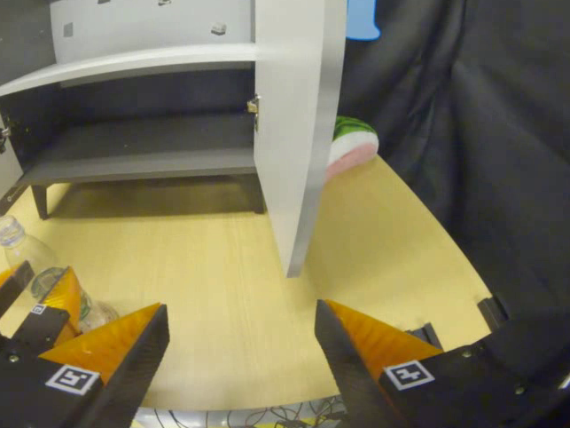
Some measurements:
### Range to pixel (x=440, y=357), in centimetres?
Approximately 8.1 centimetres.

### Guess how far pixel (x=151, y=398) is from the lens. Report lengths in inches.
10.4 inches or so.

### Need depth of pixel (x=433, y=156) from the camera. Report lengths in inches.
That's 36.8 inches.

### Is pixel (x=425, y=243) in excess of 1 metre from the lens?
no

